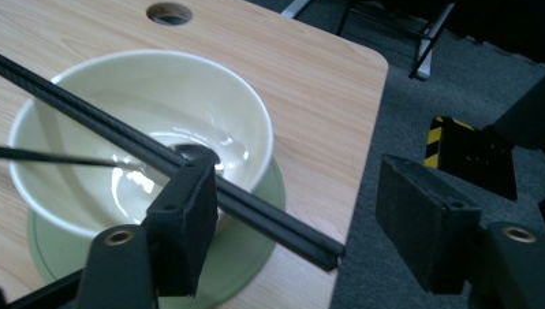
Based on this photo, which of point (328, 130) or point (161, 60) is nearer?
point (161, 60)

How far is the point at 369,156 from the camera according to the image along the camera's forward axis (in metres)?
1.16

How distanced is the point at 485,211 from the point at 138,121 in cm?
126.7

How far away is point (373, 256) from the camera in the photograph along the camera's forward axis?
915 millimetres

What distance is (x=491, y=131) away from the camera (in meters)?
1.16

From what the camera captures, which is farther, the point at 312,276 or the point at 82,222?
the point at 312,276

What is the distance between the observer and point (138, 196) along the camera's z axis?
184mm

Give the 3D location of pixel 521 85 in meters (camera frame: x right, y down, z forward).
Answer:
(1.423, -0.395, 1.693)

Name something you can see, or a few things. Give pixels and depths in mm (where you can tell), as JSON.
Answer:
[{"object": "cream bowl", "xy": [140, 127]}, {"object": "green plate", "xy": [249, 250], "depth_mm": 188}, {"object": "long black stick", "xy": [119, 137], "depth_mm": 127}]

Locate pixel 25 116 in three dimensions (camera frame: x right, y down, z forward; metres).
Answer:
(-0.116, -0.018, 0.137)

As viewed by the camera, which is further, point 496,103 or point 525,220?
point 496,103

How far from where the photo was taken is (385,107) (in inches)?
53.25

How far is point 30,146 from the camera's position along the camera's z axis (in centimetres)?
13.5

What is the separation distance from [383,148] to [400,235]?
118.5 centimetres

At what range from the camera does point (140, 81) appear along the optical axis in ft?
0.61

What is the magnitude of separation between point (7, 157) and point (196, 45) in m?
0.22

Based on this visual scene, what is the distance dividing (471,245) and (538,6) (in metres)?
2.31

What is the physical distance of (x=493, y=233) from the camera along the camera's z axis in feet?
0.20
